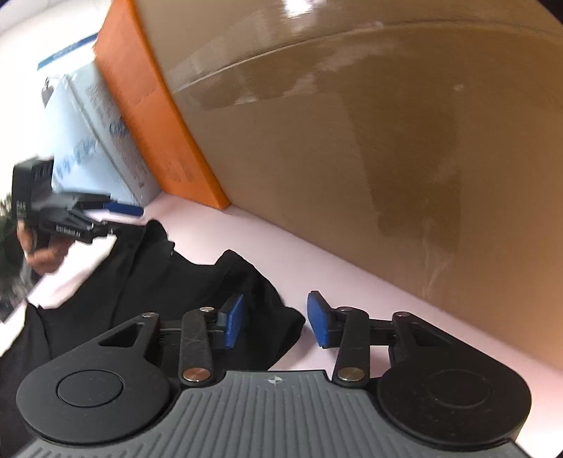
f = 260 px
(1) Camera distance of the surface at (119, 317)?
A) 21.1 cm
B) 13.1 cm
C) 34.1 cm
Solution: A
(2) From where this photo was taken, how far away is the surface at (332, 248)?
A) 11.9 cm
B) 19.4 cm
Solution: B
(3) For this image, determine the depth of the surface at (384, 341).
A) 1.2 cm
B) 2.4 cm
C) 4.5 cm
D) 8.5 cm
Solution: D
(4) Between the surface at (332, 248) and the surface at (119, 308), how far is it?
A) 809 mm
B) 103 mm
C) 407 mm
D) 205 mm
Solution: D
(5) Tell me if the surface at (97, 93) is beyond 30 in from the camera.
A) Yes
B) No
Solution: B
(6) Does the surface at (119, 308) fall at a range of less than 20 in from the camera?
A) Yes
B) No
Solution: A
